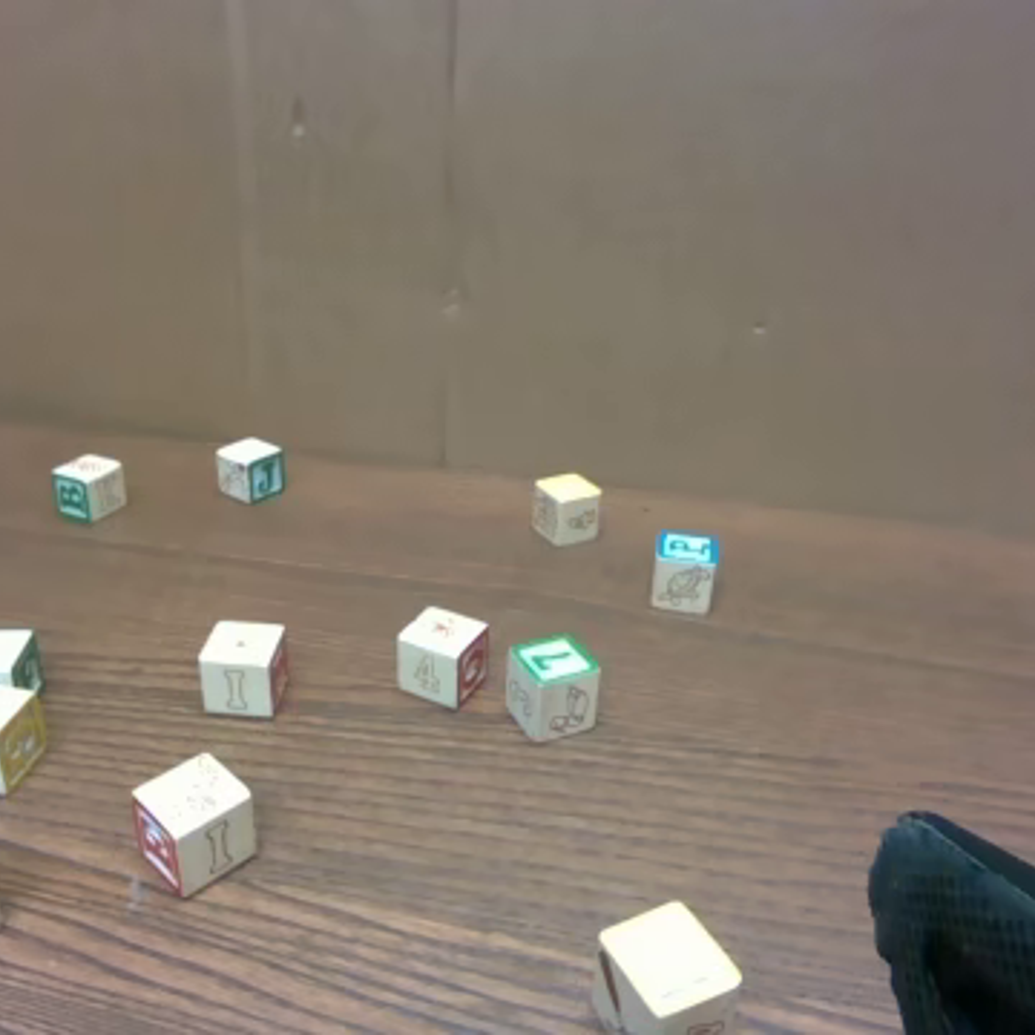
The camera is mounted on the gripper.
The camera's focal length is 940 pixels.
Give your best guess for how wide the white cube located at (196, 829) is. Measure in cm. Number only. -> 4.0
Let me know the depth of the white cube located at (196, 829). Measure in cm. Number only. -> 30.7
